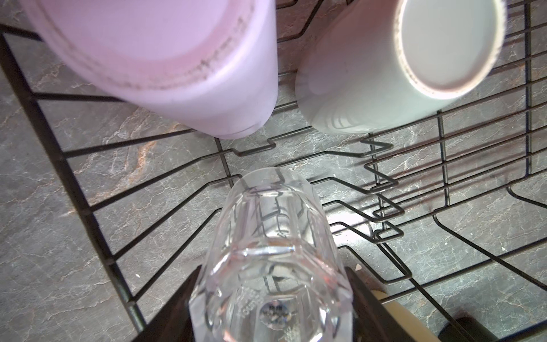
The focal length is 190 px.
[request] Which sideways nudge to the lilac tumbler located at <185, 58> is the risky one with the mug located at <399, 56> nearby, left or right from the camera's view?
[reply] right
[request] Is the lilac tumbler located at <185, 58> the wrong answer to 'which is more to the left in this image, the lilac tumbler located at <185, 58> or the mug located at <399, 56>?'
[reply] no
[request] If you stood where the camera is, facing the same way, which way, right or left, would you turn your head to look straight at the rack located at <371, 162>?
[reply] right
